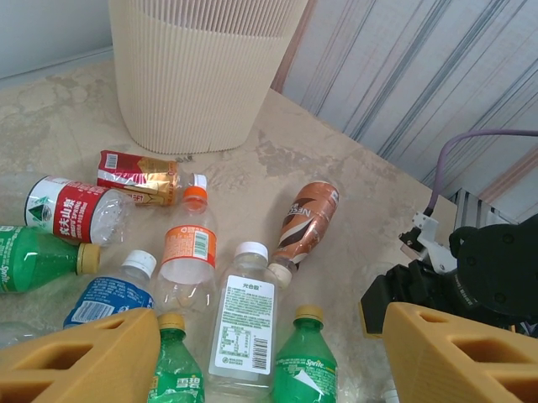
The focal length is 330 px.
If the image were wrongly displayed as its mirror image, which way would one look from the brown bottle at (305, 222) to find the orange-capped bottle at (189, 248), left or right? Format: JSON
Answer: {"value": "right"}
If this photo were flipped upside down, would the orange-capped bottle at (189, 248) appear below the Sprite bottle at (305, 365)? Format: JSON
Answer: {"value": "yes"}
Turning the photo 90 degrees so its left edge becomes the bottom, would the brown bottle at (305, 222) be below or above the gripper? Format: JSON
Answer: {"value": "above"}
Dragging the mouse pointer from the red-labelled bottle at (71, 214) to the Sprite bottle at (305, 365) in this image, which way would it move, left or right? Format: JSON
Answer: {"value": "right"}
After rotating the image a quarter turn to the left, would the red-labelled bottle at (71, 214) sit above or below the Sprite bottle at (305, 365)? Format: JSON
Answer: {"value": "below"}
